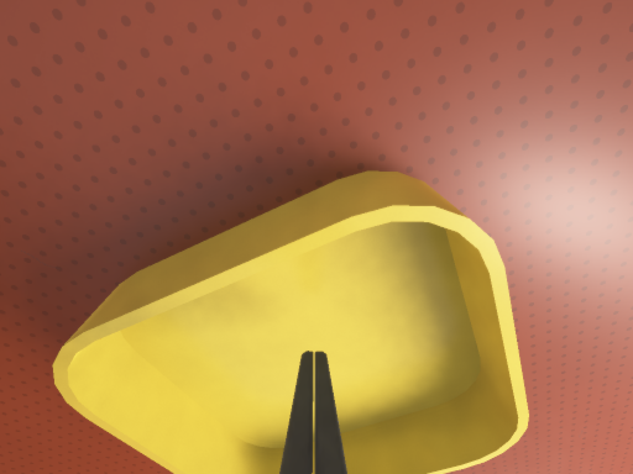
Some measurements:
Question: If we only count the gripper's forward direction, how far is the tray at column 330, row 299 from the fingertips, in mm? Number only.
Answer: 24

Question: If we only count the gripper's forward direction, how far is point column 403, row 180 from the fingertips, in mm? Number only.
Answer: 13

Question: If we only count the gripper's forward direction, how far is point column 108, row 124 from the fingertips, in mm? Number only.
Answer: 21

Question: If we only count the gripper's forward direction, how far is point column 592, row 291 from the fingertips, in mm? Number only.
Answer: 32

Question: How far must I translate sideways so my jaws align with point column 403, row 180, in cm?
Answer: right 3.4

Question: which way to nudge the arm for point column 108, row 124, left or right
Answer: left

